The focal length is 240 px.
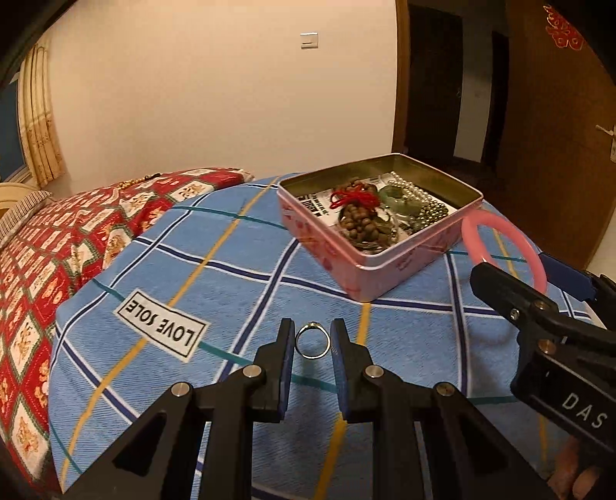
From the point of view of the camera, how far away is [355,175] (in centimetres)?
29.5

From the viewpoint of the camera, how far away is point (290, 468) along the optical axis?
0.299 feet

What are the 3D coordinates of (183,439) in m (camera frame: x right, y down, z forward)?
(-0.037, 0.051, 0.048)

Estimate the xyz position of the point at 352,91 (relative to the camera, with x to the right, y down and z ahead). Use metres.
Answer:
(0.211, -0.881, 0.948)

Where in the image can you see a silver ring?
[313, 340]

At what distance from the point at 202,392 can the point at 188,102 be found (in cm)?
158.6

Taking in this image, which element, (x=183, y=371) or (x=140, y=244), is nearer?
(x=183, y=371)

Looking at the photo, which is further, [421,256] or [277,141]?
[277,141]

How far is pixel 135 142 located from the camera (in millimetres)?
1223

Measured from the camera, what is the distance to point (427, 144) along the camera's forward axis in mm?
2322

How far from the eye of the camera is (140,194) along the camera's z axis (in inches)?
14.63

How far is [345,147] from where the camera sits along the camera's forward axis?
117.1cm

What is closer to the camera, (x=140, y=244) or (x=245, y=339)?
(x=245, y=339)

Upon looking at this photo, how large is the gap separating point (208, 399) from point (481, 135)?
3.36m

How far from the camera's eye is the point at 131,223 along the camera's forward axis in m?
0.29

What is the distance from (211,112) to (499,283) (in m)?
1.51

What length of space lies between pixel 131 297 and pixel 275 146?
1263 mm

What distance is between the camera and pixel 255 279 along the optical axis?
203 millimetres

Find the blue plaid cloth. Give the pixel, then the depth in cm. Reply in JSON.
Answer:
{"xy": [239, 269], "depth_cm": 21.2}
